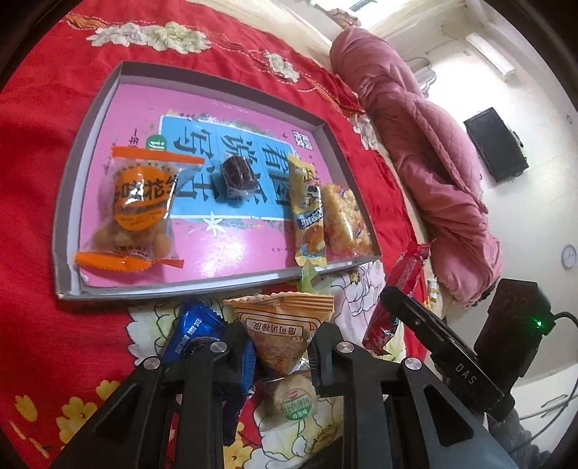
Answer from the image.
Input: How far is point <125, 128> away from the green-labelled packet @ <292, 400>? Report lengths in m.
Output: 0.255m
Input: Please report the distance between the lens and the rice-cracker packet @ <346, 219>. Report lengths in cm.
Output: 22.9cm
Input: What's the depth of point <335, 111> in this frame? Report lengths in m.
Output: 0.396m
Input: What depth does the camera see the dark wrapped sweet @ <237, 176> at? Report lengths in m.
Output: 0.166m
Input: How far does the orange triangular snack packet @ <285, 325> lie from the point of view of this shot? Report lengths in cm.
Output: 7.9cm
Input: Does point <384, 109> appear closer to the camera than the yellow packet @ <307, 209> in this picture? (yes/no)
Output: no
